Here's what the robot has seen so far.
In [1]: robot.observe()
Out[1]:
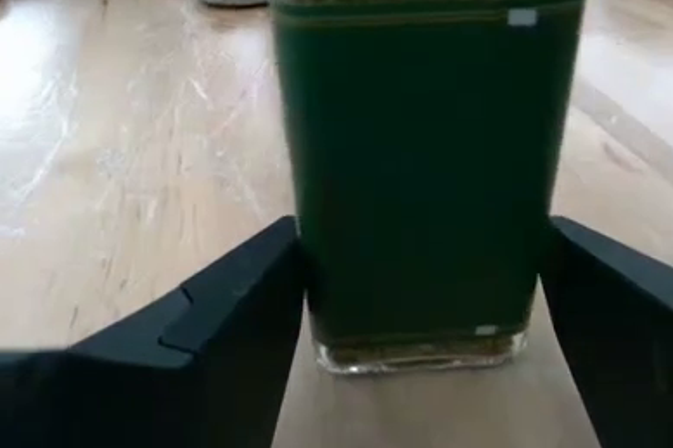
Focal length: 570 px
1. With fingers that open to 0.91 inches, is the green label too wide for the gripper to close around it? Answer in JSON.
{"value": true}
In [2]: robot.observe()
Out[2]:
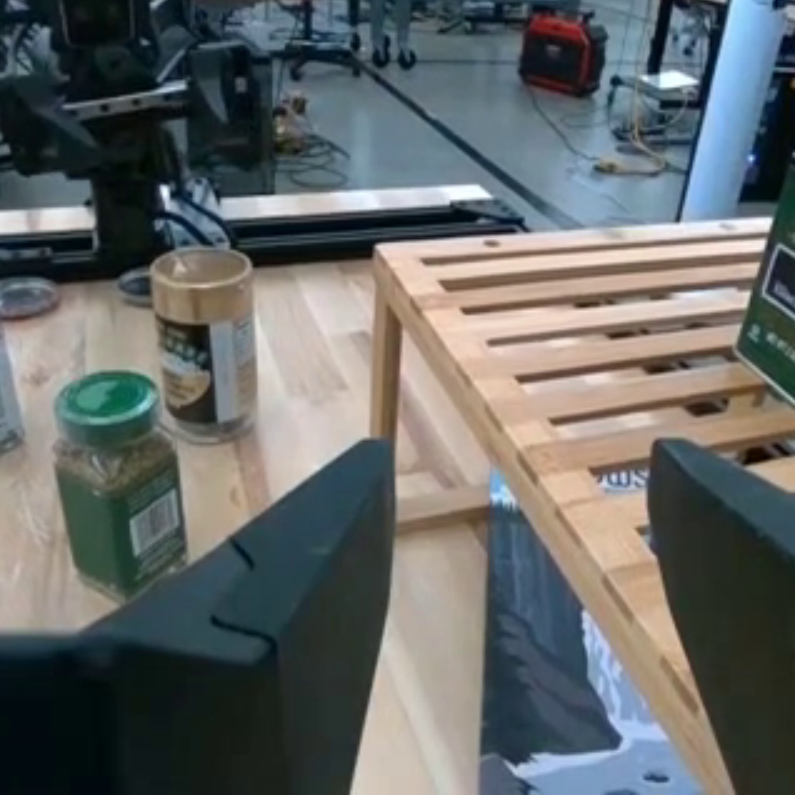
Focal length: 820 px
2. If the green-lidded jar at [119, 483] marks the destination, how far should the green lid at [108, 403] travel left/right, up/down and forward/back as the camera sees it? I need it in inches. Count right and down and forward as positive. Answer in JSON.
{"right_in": 0.1, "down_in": 1.4, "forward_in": 0.1}
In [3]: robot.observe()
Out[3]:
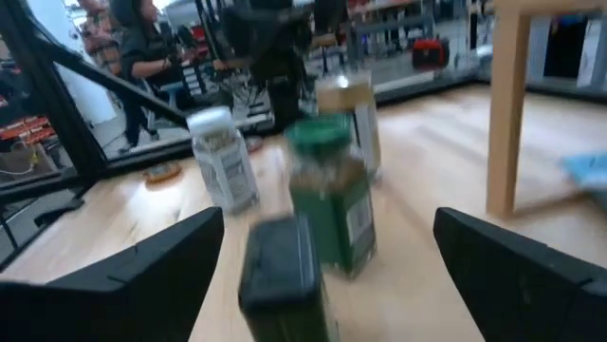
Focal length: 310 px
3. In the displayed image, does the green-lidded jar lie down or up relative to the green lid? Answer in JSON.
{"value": "down"}
